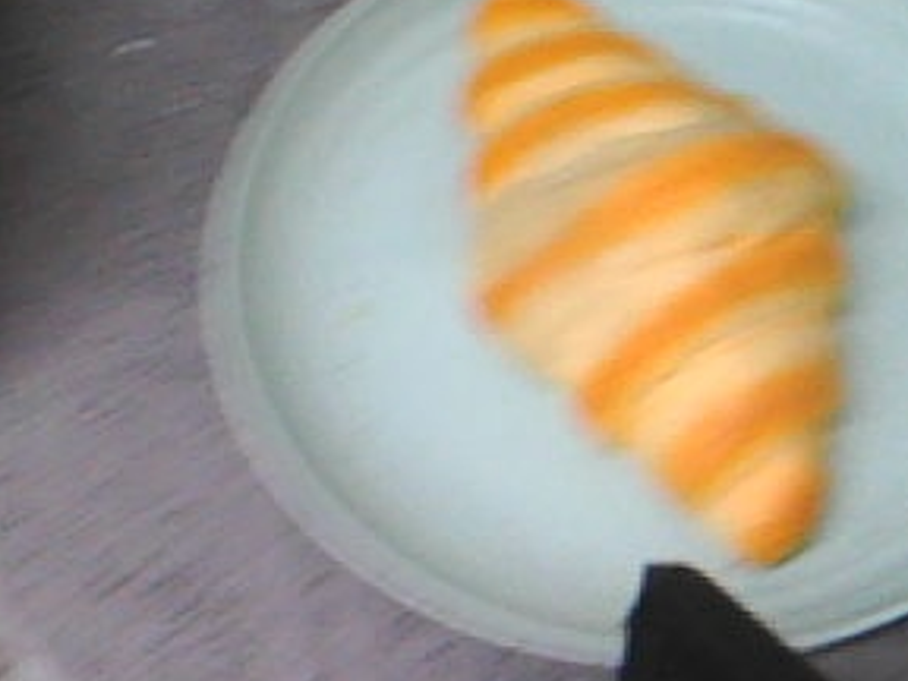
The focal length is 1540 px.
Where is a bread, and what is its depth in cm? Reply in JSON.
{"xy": [660, 260], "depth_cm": 32.5}
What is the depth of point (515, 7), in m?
0.39
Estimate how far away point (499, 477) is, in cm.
34.4
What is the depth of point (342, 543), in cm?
34.2
